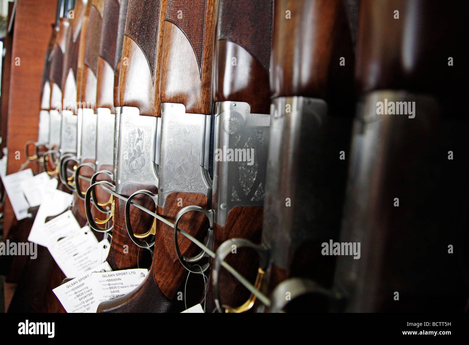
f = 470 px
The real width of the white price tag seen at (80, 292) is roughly 4.8 cm.
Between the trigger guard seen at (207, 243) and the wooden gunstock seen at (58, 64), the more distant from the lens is the wooden gunstock.
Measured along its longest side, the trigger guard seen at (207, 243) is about 6.8 cm.
